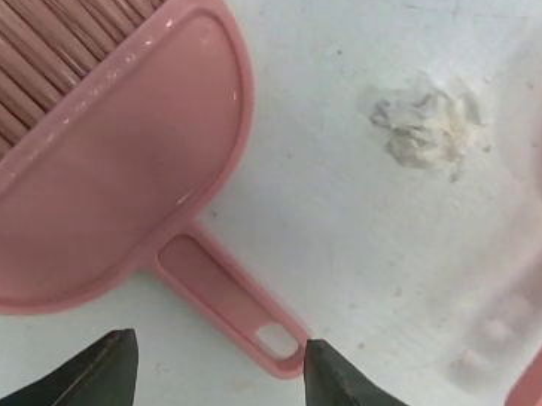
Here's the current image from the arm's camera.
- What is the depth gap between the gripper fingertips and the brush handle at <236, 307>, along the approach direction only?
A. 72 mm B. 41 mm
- B. 41 mm
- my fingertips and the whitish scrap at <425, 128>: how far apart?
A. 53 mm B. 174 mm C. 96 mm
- C. 96 mm
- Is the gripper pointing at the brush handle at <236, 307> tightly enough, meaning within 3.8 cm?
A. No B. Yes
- A. No
